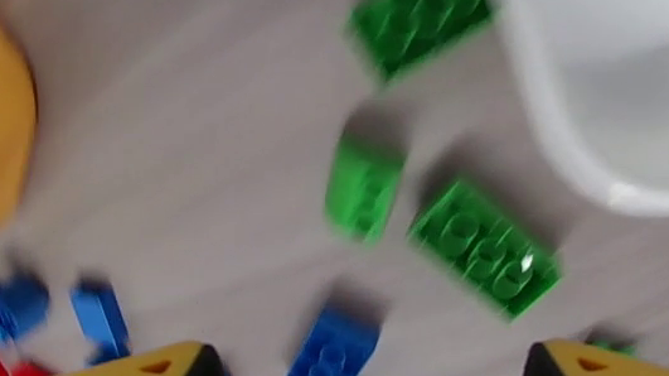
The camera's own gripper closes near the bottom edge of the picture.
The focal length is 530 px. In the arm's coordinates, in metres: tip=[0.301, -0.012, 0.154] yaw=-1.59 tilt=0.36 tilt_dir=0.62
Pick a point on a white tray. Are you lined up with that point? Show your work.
White tray: pixel (562, 99)
Where the gripper would land: (456, 180)
Gap right in the picture ≈ 0.034 m
Gap up in the picture ≈ 0.040 m
Picture right, in the arm's axes = (cos(yaw), sin(yaw)) = (cos(-1.59), sin(-1.59)) = (-0.019, -1.000)
Picture up, in the arm's axes = (-sin(yaw), cos(yaw)) = (1.000, -0.019)
Move = gap right × picture right + gap up × picture up = 0.034 × (-0.019, -1.000) + 0.040 × (1.000, -0.019) = (0.039, -0.035) m
Target = tip + move = (0.301, -0.012) + (0.039, -0.035) = (0.340, -0.047) m
Length of the move = √(0.039² + (-0.035)²) = 0.052 m
Lined up (within 0.02 m)? 0.052 ≥ 0.02, so no
